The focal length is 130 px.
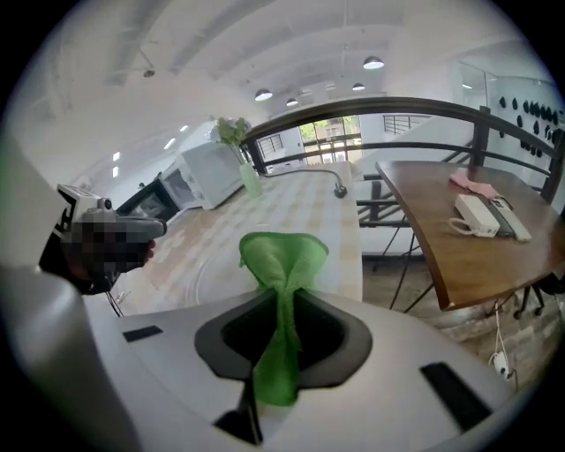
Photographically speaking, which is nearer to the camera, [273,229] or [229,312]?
[229,312]

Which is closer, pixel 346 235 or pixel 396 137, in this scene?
pixel 346 235

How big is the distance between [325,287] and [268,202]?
1.038ft

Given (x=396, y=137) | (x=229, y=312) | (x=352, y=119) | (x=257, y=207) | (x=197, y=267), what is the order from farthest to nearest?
(x=352, y=119) > (x=396, y=137) > (x=257, y=207) > (x=197, y=267) > (x=229, y=312)

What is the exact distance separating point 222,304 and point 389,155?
2.350 metres

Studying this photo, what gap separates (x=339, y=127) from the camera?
4826 mm

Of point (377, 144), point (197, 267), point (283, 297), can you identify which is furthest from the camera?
point (377, 144)

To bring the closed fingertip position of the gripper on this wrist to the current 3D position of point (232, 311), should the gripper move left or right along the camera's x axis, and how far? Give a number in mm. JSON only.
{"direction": "left", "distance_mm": 23}

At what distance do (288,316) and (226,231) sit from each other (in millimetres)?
317

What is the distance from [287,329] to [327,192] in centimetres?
34.3

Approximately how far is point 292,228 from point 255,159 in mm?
712

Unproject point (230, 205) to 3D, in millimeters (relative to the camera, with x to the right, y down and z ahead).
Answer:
(-214, -79, 511)

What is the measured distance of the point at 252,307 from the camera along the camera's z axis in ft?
0.243

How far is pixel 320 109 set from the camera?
509 millimetres

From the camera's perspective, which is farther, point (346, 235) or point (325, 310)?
point (346, 235)

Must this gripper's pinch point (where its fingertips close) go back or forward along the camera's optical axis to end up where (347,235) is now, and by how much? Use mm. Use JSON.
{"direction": "forward", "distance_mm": 119}

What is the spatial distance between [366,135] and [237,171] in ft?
21.054

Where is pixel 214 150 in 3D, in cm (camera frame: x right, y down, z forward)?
(-29.0, -30.8, 47.3)

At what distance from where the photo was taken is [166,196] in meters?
0.625

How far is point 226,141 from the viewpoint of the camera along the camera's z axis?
39.1 cm

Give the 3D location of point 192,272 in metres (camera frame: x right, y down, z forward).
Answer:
(-0.213, 0.111, 0.266)

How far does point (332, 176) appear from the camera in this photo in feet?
1.451

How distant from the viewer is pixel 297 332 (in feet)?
0.307

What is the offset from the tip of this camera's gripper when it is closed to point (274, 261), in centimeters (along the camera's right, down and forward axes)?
(-0.2, -2.2, 0.3)

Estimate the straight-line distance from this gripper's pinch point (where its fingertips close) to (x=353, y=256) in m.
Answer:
0.140

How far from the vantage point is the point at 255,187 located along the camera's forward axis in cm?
46.6

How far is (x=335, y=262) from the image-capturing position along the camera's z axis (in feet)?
0.628
